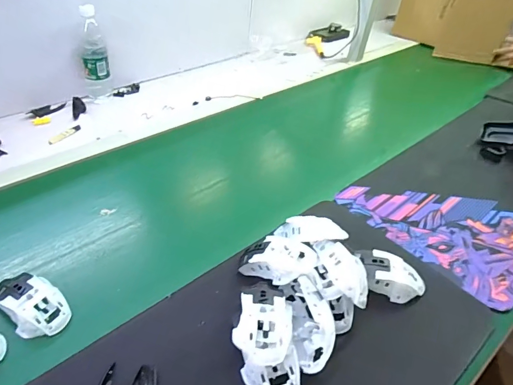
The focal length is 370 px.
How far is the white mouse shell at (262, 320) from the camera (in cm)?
43.3
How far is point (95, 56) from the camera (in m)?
0.880
